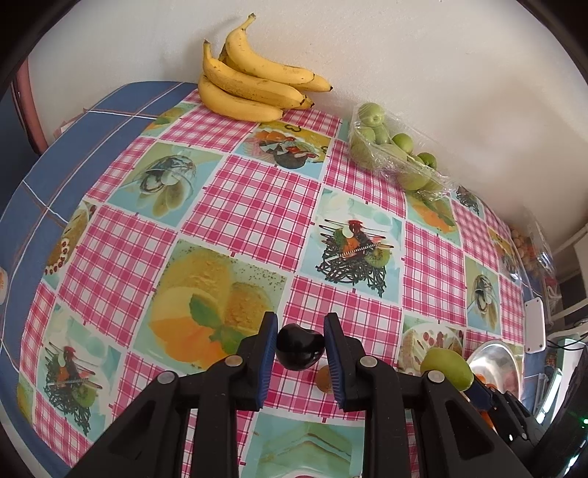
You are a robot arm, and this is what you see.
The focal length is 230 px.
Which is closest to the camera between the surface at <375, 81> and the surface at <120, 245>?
The surface at <120, 245>.
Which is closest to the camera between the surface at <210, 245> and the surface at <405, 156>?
The surface at <210, 245>.
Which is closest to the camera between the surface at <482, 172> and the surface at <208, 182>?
The surface at <208, 182>.
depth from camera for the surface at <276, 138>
0.293 metres.
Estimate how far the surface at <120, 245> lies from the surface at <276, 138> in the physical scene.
0.248 metres.
